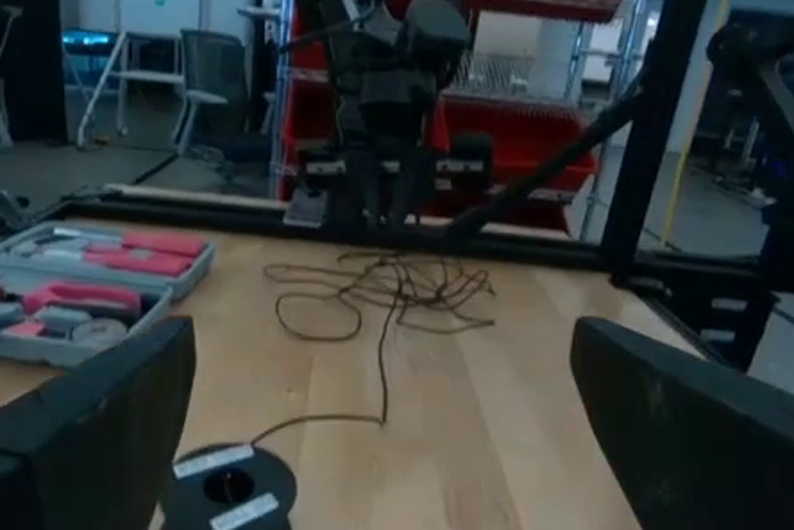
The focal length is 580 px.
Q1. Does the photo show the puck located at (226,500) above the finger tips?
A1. no

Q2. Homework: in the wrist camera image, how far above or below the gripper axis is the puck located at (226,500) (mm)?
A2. down by 159

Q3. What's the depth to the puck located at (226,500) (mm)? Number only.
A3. 283

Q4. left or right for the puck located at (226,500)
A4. left

